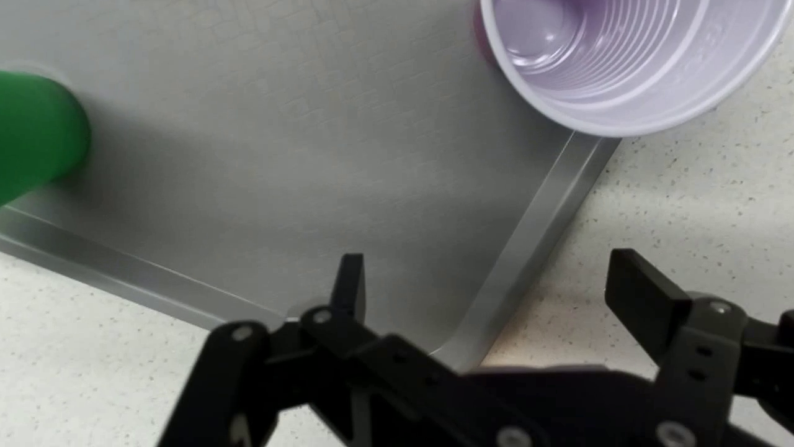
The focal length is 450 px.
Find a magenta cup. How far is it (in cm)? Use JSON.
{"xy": [620, 62], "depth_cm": 19.6}
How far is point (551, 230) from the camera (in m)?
0.27
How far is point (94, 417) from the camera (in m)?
0.33
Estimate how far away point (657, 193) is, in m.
0.28
